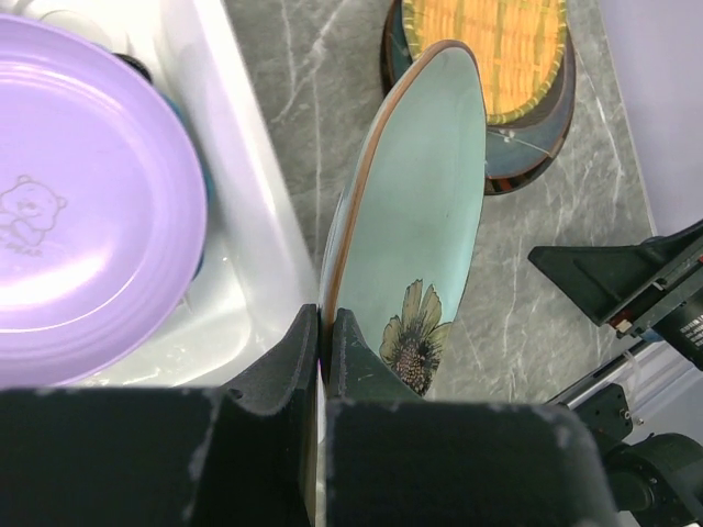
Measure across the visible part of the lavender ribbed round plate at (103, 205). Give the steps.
Physical size ≈ 17.9 cm
Opposite edges: (103, 51), (103, 367)
Size in pixels = 367 - 51 = 316 px
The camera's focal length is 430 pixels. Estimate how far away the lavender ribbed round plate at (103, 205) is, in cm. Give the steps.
Distance = focal length * physical size / size in pixels = 430 * 17.9 / 316 = 24.4 cm
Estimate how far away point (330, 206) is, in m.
0.394
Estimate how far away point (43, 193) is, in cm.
24.5
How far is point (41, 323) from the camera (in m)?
0.245
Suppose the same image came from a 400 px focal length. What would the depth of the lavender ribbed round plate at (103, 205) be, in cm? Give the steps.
Distance = focal length * physical size / size in pixels = 400 * 17.9 / 316 = 22.7 cm
